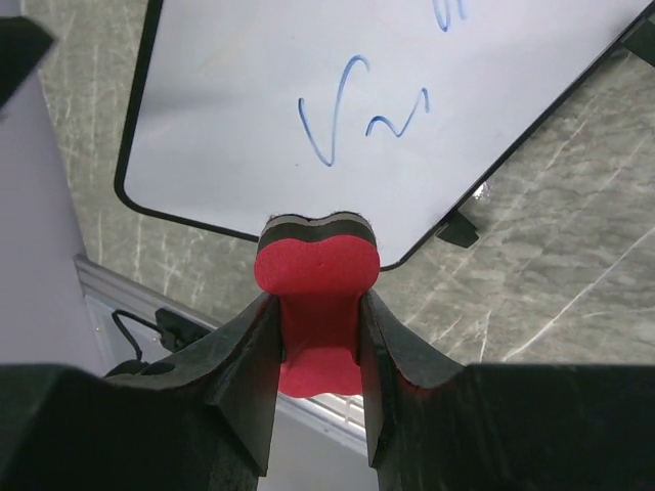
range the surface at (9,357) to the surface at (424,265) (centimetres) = 64.0
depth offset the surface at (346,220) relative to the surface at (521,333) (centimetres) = -19.2
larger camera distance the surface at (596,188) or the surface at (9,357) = surface at (9,357)
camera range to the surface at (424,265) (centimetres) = 33.8
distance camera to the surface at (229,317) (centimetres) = 50.4
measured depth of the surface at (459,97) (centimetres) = 21.7
